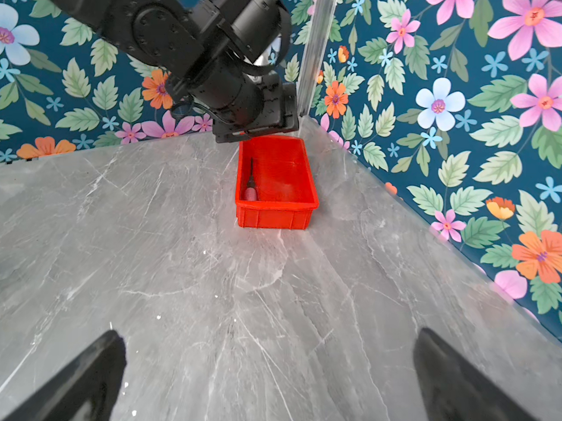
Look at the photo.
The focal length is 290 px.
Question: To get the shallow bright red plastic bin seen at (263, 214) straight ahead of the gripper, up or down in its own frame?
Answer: Down.

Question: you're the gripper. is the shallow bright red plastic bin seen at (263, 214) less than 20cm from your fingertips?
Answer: No.

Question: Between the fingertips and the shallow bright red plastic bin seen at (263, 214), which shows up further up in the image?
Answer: The shallow bright red plastic bin seen at (263, 214).

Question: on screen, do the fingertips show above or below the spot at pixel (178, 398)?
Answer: Above.

